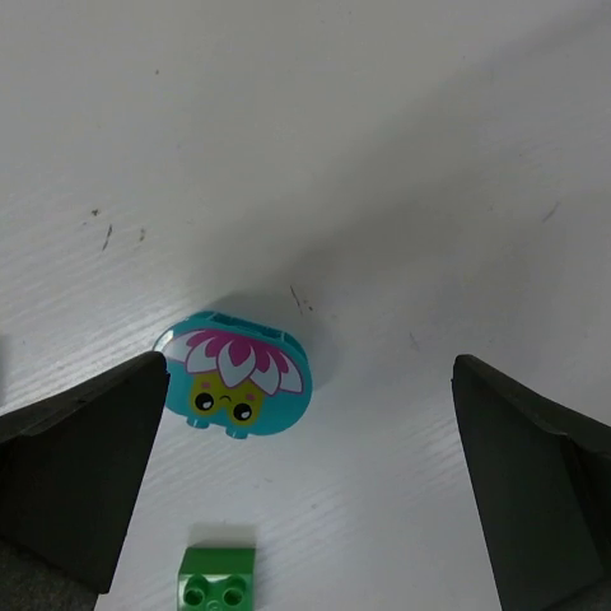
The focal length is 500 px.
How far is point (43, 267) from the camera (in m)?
0.21
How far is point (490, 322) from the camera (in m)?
0.23
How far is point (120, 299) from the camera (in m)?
0.21
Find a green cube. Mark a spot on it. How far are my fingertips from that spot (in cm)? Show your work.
Where the fingertips would meet: at (307, 366), depth: about 14.9 cm
Green cube: at (215, 579), depth: about 20.9 cm
Forward = object depth - fingertip depth = 20.9 - 14.9 = 6.0 cm
Right of the fingertips: about -4.1 cm
Down from the fingertips: about 9.8 cm
Straight-line distance = sqrt(forward^2 + right^2 + down^2) = sqrt(6.0^2 + (-4.1)^2 + 9.8^2) = 12.2 cm
